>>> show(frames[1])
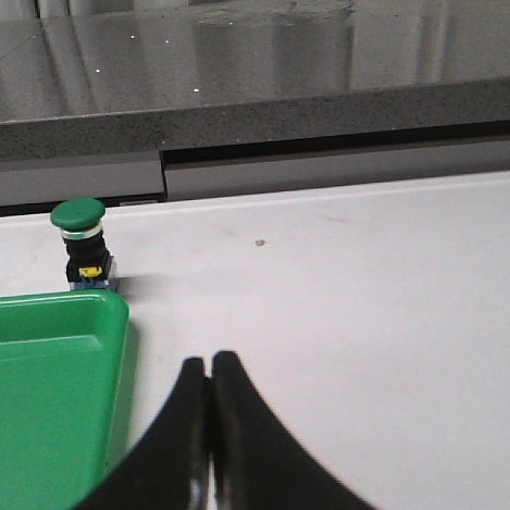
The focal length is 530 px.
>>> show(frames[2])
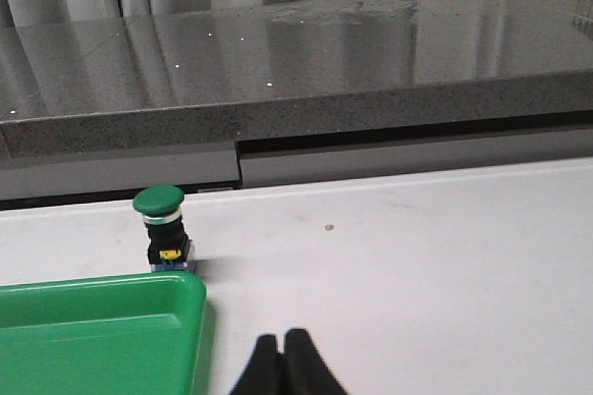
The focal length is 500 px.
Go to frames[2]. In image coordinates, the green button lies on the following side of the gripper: left.
